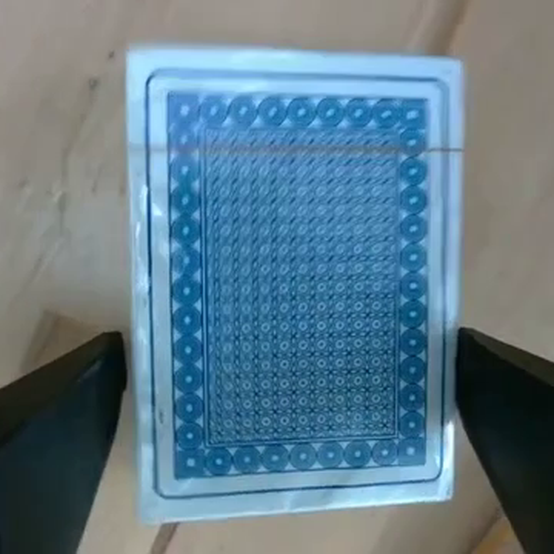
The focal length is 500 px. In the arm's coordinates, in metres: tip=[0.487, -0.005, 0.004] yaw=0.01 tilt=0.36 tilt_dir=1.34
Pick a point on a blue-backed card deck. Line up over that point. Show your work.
Blue-backed card deck: pixel (294, 145)
Where the gripper would land: (295, 357)
Gap right in the picture ≈ -0.004 m
Gap up in the picture ≈ 0.041 m
Picture right, in the arm's axes = (cos(yaw), sin(yaw)) = (cos(0.01), sin(0.01)) = (1.000, 0.010)
Picture up, in the arm's axes = (-sin(yaw), cos(yaw)) = (-0.010, 1.000)
Move = gap right · picture right + gap up · picture up = -0.004 · (1.000, 0.010) + 0.041 · (-0.010, 1.000) = (-0.004, 0.041) m
New position = tip + move = (0.487, -0.005) + (-0.004, 0.041) = (0.483, 0.036) m
Length of the move = √((-0.004)² + 0.041²) = 0.041 m
Already lined up (within 0.02 m)? 0.041 ≥ 0.02, so no
